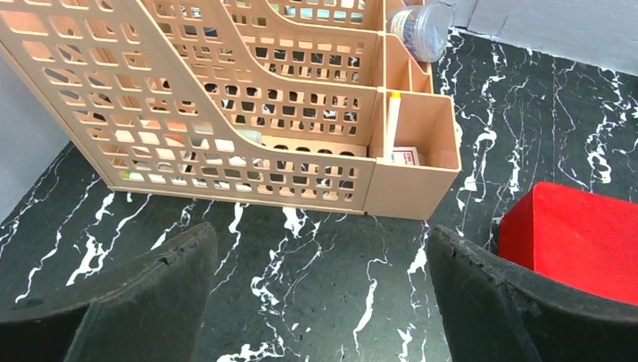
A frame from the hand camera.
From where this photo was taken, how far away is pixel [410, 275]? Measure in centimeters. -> 35.0 cm
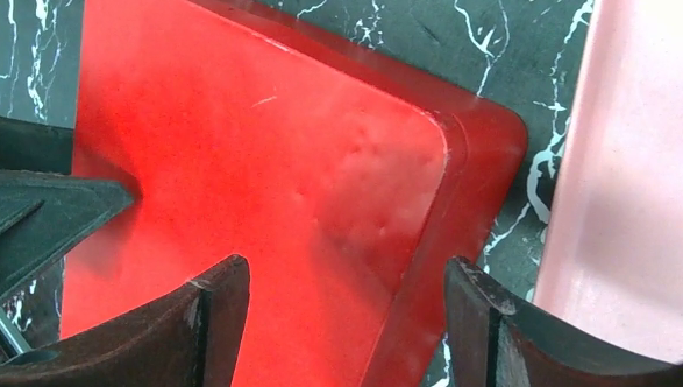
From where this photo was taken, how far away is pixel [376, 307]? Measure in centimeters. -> 16.0 cm
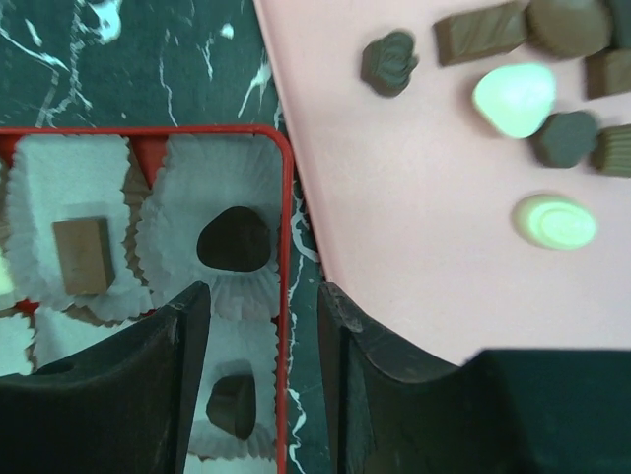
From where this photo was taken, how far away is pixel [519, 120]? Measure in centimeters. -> 20.0 cm
